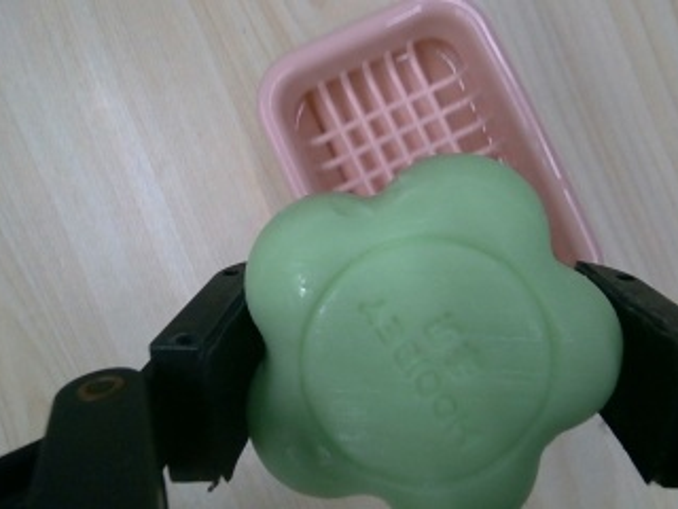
Check if the pink soap dish located at [297, 85] is closer to camera than the green flower-shaped soap located at [424, 344]. (yes/no)
No.
Guess how far the spot at pixel [340, 41] is from the lens.
0.153 metres.
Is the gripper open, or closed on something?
The gripper is closed around an object, with its jaws held apart by it.
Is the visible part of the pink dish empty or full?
It looks empty.
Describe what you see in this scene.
A black gripper holds a green, flower-shaped bar of soap with faint lettering pressed into its round centre. Behind it, a pink soap dish with a grid-patterned base sits on a light wood-grain surface.
What is the distance between the camera and the spot at pixel [354, 128]?
0.168 metres.
